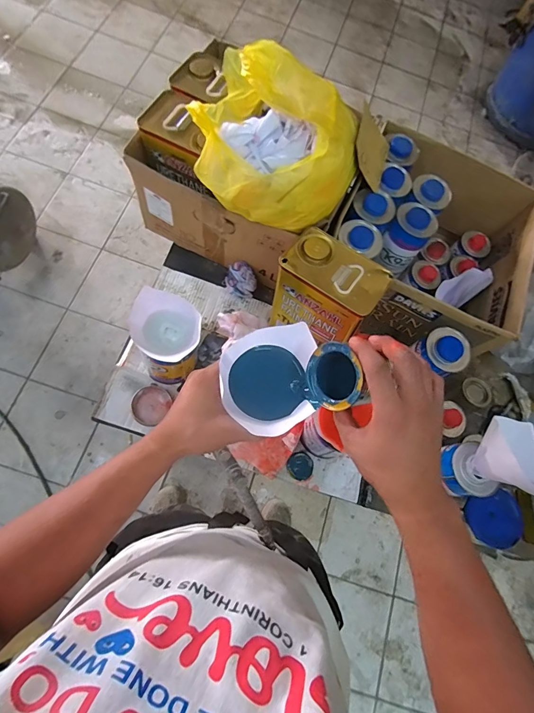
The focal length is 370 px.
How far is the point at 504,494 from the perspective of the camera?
2.201ft

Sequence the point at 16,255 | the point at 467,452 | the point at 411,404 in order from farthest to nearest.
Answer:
the point at 16,255 → the point at 467,452 → the point at 411,404

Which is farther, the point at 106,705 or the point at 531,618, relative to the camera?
the point at 531,618

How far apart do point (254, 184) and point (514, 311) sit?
531 millimetres

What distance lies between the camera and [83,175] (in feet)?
5.45

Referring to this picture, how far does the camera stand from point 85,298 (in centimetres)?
148.2

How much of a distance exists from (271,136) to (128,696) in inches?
24.95

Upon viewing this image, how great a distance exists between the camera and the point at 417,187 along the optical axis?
29.36 inches

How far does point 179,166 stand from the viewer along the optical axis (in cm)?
66.4

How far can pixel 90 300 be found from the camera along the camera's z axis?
1486 millimetres

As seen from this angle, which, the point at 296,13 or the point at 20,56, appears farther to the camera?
the point at 296,13

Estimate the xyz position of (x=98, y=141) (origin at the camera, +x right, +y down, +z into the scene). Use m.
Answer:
(-0.762, -0.970, 1.683)

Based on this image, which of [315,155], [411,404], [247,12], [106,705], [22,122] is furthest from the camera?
[247,12]

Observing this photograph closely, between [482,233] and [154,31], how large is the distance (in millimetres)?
2021

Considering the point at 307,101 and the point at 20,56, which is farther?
the point at 20,56

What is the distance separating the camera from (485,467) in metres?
0.56

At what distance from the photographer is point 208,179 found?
0.56 m

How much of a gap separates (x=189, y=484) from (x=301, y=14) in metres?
2.66

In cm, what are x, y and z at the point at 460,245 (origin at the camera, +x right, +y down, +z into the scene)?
(46.5, -26.5, 89.3)

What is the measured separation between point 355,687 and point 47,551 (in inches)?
54.46

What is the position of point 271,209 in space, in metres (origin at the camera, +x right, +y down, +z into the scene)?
(0.007, -0.236, 0.601)

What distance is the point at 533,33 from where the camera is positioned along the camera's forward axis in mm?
1847
